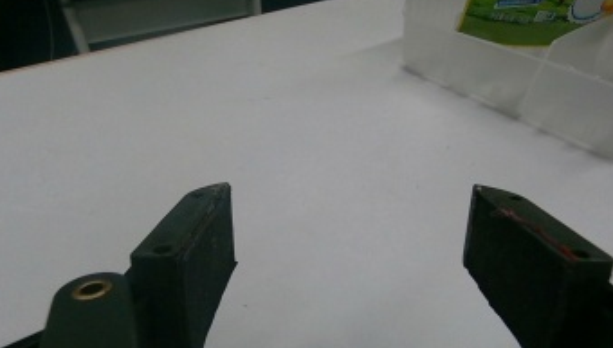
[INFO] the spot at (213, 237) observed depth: 8.5 cm
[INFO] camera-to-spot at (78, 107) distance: 32.4 cm
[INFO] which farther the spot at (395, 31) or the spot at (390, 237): the spot at (395, 31)
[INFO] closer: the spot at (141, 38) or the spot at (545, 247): the spot at (545, 247)
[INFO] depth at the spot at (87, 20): 151.2 cm
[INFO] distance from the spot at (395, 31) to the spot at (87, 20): 146.1 cm
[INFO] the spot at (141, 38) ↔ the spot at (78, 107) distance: 150.5 cm
